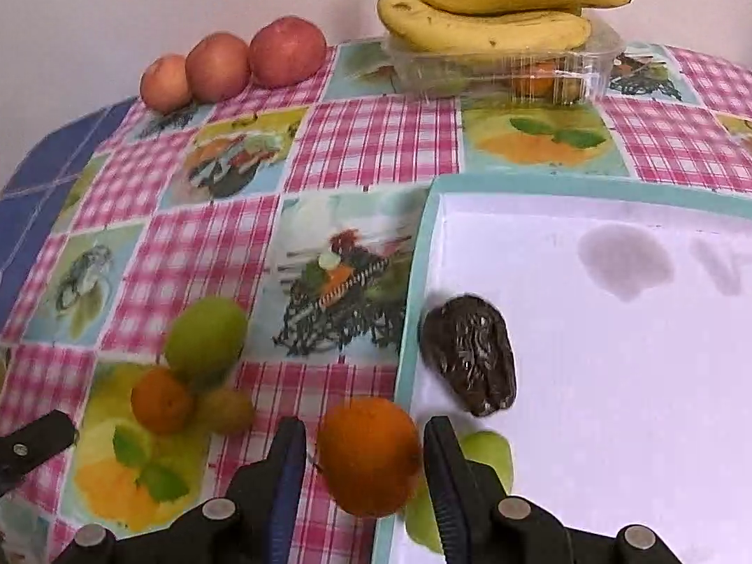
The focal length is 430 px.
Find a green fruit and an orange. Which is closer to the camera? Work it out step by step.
Green fruit: at (205, 341), depth ~ 21.2 cm
Orange: at (367, 442), depth ~ 11.1 cm
Depths: 11.1 < 21.2
Closer to the camera: orange
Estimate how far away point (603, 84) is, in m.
0.253
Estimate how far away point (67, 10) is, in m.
0.363
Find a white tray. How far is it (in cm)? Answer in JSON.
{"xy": [662, 405], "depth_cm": 16.5}
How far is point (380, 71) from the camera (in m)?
0.358
